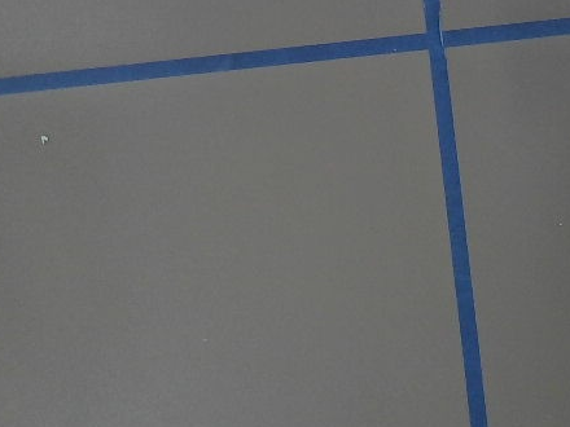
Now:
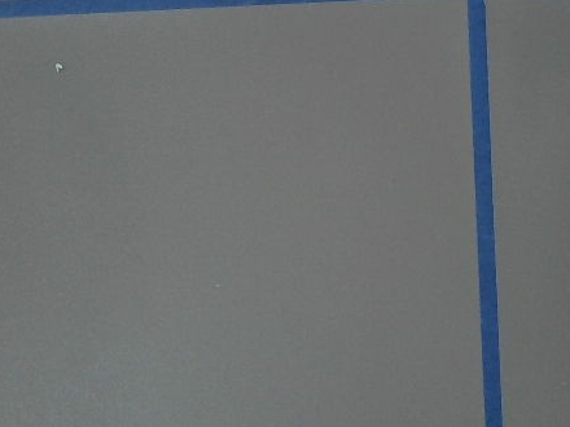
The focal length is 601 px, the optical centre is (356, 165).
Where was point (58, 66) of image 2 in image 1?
[44, 138]
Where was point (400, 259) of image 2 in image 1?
[381, 305]
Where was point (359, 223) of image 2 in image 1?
[339, 272]
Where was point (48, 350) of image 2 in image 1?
[42, 415]
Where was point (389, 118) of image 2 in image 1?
[362, 169]
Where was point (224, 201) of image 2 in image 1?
[208, 258]
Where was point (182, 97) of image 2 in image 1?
[162, 161]
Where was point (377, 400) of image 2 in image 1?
out of view
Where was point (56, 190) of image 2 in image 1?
[45, 258]
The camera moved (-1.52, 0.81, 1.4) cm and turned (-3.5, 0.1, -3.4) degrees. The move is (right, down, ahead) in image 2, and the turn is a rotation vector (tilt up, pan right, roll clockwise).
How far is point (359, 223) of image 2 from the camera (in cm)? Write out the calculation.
In image 1: (339, 272)
Lens distortion: small
Without the rotation = (339, 272) rotated by (3.5, -0.1, 3.4) degrees = (333, 233)
Disparity in x = 333 − 359 = -26 px
Pixels from centre = 333 − 356 = -23 px
Depth = (focal length × move right − pixels from centre × move ahead) ÷ disparity = (601 × (-1.52) − (-23) × 1.4) ÷ (-26) = (-913.52 − (-32.2)) ÷ (-26) = -881.32 ÷ (-26) = 33.9 cm
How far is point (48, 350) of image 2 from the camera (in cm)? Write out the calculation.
In image 1: (42, 415)
Lens distortion: small
Without the rotation = (42, 415) rotated by (3.5, -0.1, 3.4) degrees = (35, 355)
Disparity in x = 35 − 48 = -13 px
Pixels from centre = 35 − 356 = -321 px
Depth = (focal length × move right − pixels from centre × move ahead) ÷ disparity = (601 × (-1.52) − (-321) × 1.4) ÷ (-13) = (-913.52 − (-449.4)) ÷ (-13) = -464.12 ÷ (-13) = 35.7 cm
